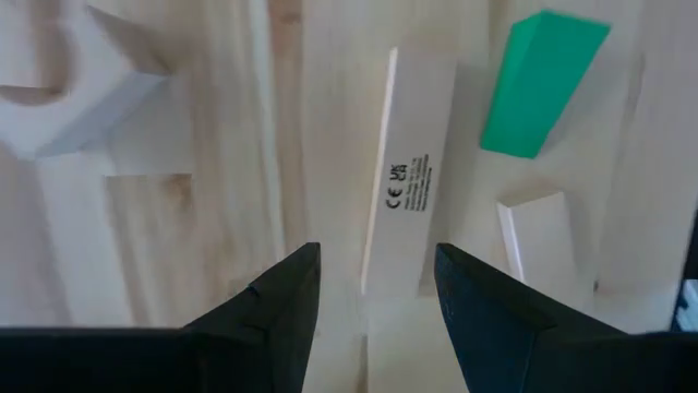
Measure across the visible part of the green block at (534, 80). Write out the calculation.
Physical size ~ 3.5 cm
Edges: (503, 62), (568, 99)
Apparent size = sqrt((568 - 503)**2 + (99 - 62)**2) = 75 px
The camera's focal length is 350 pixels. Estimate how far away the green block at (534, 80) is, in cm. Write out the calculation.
Depth = focal length * physical size / apparent size = 350 * 3.5 / 75 = 16.3 cm
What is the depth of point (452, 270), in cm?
9.3
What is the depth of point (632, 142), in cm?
19.0
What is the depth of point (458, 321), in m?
0.091
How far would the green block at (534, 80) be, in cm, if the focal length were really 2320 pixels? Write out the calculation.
Depth = focal length * physical size / apparent size = 2320 * 3.5 / 75 = 108.3 cm
